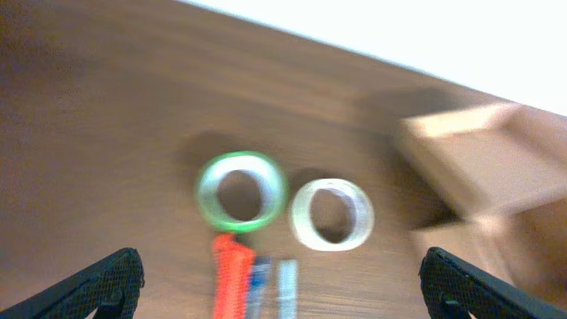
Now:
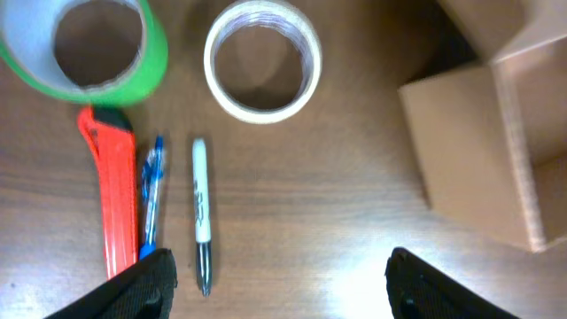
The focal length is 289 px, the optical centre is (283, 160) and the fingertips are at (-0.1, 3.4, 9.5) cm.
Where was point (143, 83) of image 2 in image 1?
[265, 221]
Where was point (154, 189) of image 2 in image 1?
[258, 293]
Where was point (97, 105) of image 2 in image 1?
[234, 231]
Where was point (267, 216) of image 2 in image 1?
out of view
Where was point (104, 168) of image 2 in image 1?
[229, 274]
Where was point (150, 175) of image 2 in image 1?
[256, 282]
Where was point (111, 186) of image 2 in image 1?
[231, 287]
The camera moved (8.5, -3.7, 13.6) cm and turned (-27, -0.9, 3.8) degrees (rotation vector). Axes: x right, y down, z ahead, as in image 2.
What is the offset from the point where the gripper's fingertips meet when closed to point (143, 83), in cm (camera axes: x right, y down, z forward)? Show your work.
In image 1: (265, 221)
Lens distortion: small
Without the rotation = (265, 221) rotated by (27, 0.9, -3.8) degrees = (269, 83)
Disparity in x = 269 - 143 = 126 px
Pixels from centre = 269 - 283 = -14 px
Depth = (focal length × move right - pixels from centre × move ahead) / disparity = (289 × 8.5 - (-14) × 13.6) / 126 = (2456.5 - (-190.4)) / 126 = 2646.9 / 126 = 21.0 cm
Right of the camera ≈ -10.3 cm
Down from the camera ≈ -5.7 cm
Offset = (right, down, depth) - fingertips = (-10.3, -5.7, 21.0) - (-0.1, 3.4, 9.5) = (-10.2, -9.1, 11.5) cm
Between the fingers? no
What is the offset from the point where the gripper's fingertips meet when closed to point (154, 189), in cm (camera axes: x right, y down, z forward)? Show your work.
In image 1: (258, 293)
Lens distortion: small
Without the rotation = (258, 293) rotated by (27, 0.9, -3.8) degrees = (268, 150)
Disparity in x = 268 - 154 = 114 px
Pixels from centre = 268 - 283 = -15 px
Depth = (focal length × move right - pixels from centre × move ahead) / disparity = (289 × 8.5 - (-15) × 13.6) / 114 = (2456.5 - (-204)) / 114 = 2660.5 / 114 = 23.3 cm
Right of the camera = (x - centre x) × depth / focal length = (154 - 283) × 23.3 / 289 = -10.4 cm
Down from the camera = (y - centre y) × depth / focal length = (189 - 160) × 23.3 / 289 = 2.3 cm
Offset = (right, down, depth) - fingertips = (-10.4, 2.3, 23.3) - (-0.1, 3.4, 9.5) = (-10.3, -1.1, 13.8) cm
Between the fingers? no
